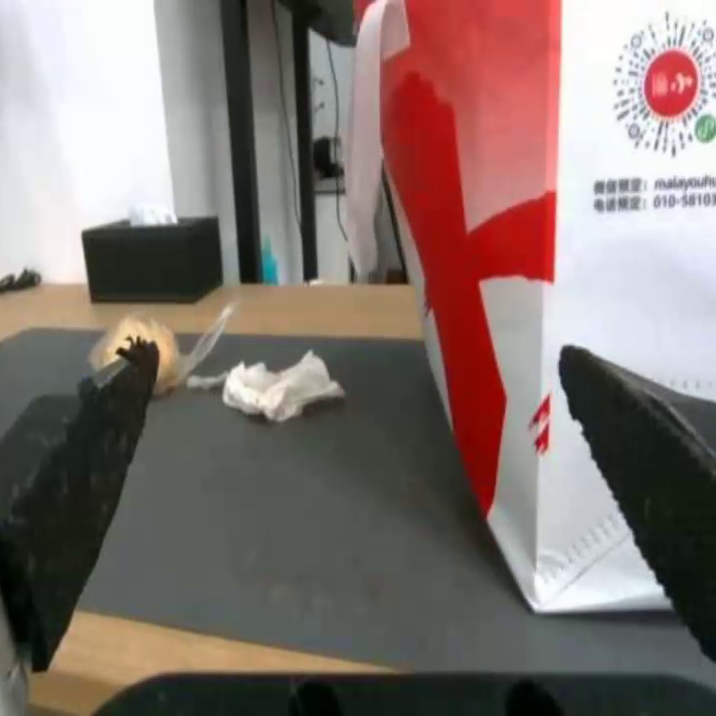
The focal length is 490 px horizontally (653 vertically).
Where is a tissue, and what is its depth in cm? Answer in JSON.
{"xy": [280, 387], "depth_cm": 45.1}
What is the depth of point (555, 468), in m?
0.250
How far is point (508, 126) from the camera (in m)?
0.236
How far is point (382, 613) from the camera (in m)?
0.271
